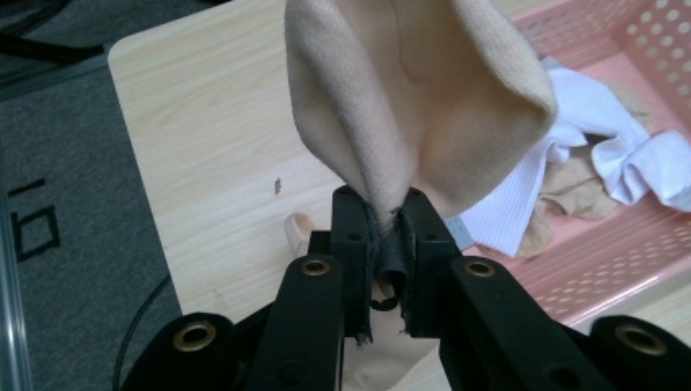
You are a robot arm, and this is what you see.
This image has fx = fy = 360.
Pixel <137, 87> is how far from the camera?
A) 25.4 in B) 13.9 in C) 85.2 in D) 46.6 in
B)
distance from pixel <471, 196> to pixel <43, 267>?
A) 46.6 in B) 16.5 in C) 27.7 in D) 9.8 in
A)
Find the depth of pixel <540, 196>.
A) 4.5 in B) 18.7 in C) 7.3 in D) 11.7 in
D)
